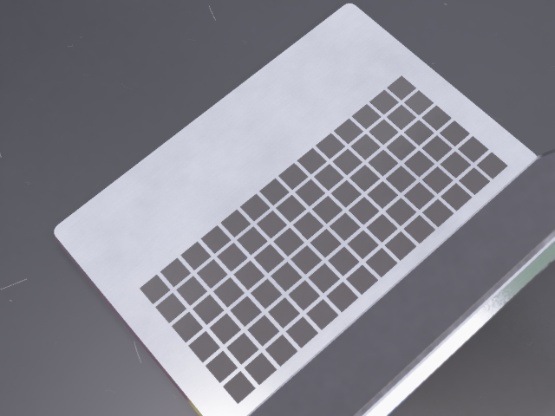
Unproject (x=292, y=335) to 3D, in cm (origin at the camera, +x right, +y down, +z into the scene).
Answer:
(1.0, 8.8, 55.8)

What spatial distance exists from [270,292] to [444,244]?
12.6 centimetres

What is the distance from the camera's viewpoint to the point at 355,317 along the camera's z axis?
561 mm

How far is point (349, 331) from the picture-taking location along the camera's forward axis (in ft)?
1.753

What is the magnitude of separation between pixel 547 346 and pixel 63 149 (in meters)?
0.396

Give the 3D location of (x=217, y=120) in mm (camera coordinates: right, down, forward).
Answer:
(-47, -69, 638)

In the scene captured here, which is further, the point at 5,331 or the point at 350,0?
the point at 350,0

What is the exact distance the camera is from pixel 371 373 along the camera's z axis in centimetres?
40.9

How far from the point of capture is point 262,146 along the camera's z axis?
24.59 inches

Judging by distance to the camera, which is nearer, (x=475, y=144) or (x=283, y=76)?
(x=475, y=144)

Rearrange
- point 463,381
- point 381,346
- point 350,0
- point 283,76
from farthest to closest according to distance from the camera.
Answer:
1. point 350,0
2. point 283,76
3. point 463,381
4. point 381,346

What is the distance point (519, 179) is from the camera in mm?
573

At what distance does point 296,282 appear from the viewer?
1.886 ft

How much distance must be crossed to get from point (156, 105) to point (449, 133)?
23.6 cm

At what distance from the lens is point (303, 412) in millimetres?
436

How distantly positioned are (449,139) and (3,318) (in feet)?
1.175

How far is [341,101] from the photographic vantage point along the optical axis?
2.088 feet

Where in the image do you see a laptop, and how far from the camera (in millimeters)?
[319, 231], 591 millimeters
